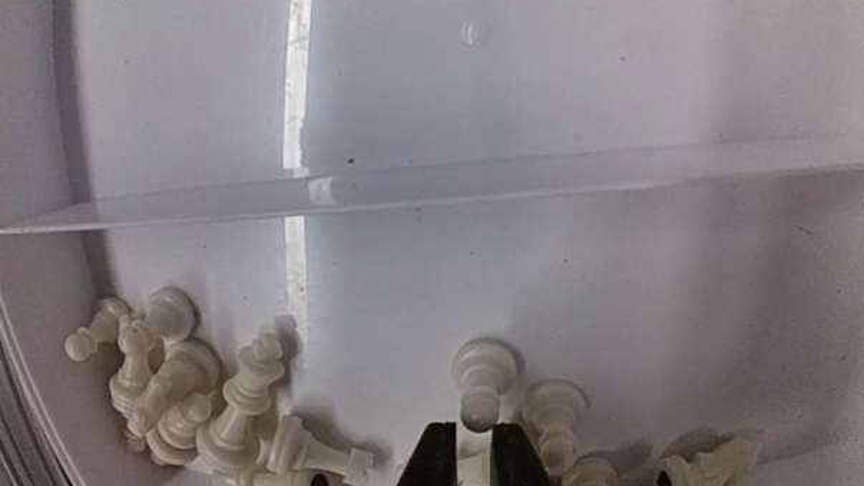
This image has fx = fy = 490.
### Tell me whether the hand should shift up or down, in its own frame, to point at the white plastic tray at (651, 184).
up

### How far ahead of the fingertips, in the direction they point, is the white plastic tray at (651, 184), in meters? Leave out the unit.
0.03

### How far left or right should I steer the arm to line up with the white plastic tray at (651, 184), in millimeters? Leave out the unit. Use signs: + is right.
38

